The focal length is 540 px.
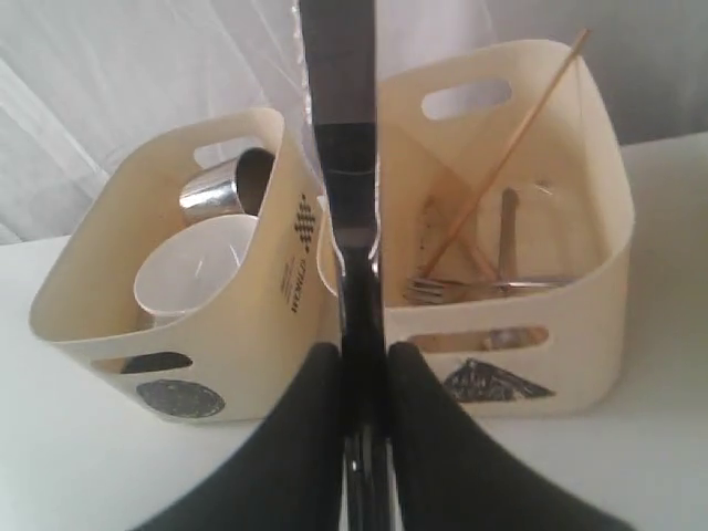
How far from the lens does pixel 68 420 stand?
548 mm

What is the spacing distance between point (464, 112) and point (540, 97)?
6.4 centimetres

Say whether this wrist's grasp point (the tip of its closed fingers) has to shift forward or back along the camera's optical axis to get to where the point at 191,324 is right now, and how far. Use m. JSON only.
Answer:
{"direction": "forward", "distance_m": 0.227}

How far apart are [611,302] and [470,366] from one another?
0.091 metres

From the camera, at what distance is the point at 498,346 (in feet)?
1.114

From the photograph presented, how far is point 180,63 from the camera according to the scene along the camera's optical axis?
0.617 metres

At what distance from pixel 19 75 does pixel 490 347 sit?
2.126 feet

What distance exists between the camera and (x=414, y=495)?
0.067m

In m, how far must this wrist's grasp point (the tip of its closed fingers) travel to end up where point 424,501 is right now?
0.057

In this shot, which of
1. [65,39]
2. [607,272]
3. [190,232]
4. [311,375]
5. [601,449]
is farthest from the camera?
[65,39]

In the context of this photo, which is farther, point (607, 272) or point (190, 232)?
point (190, 232)

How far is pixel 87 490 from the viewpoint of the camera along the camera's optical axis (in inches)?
18.76

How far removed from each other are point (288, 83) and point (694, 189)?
0.416 metres

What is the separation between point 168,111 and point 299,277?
0.334 meters

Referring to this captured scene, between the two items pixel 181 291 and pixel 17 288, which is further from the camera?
pixel 17 288

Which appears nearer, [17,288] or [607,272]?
[607,272]

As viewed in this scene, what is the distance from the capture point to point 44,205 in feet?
2.748

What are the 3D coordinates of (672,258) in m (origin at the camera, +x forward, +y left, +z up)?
(0.451, -0.262, -0.013)

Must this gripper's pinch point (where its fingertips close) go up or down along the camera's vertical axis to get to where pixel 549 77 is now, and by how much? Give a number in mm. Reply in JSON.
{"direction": "up", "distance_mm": 161}

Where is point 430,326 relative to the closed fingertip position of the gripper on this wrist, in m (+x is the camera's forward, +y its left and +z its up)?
(0.190, -0.045, -0.016)

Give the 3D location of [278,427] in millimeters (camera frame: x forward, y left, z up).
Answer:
(84, 11, -28)

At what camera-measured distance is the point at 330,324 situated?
49.8 centimetres

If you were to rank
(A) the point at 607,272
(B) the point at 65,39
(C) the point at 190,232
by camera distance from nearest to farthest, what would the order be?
(A) the point at 607,272 < (C) the point at 190,232 < (B) the point at 65,39

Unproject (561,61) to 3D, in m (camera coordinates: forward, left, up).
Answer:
(0.416, -0.158, 0.137)

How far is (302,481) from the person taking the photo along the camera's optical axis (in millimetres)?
69

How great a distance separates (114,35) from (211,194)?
0.853 ft

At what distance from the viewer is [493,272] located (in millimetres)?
468
